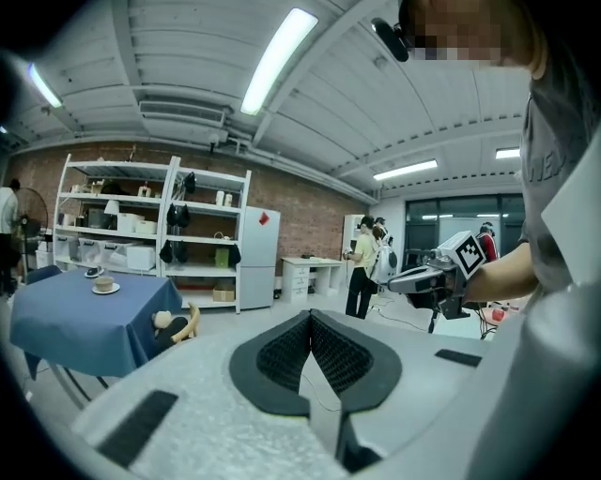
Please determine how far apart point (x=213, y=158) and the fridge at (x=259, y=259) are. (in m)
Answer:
1.93
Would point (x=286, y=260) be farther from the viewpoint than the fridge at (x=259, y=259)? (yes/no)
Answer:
yes
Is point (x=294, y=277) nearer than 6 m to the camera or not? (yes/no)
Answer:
yes
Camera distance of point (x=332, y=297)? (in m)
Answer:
2.76
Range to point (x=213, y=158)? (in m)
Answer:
2.02
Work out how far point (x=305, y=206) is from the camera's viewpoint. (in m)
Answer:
3.08
